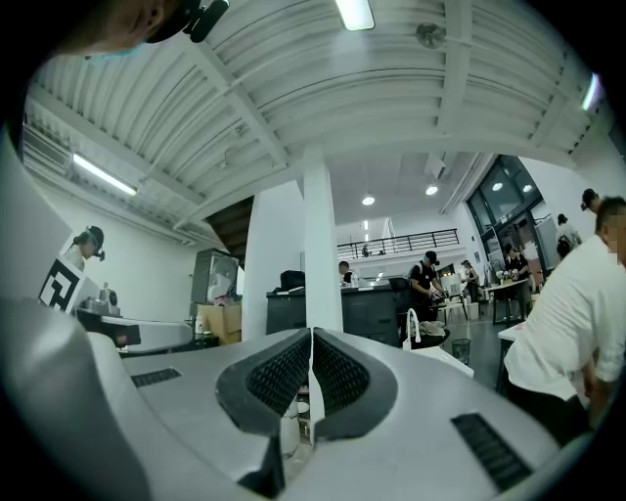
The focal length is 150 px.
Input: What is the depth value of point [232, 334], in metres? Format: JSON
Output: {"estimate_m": 1.289}
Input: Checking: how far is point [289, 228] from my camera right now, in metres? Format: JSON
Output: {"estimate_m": 2.561}
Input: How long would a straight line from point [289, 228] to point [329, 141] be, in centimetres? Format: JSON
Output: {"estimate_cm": 154.0}
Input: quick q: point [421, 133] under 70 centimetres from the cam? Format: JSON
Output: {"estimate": false}
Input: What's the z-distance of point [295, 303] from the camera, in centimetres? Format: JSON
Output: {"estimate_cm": 134.8}
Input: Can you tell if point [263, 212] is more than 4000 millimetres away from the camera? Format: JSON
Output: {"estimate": false}
